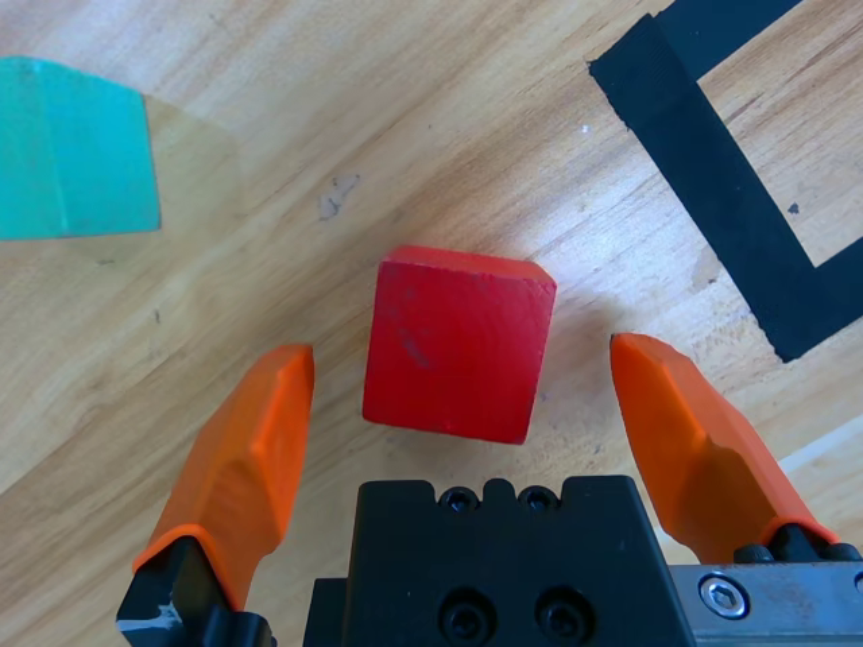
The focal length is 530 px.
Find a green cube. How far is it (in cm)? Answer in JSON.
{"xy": [72, 151], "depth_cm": 12.6}
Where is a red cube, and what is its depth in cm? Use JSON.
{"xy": [459, 344], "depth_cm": 12.1}
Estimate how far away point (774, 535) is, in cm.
8.2
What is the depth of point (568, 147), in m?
0.15
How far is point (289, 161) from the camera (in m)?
0.15
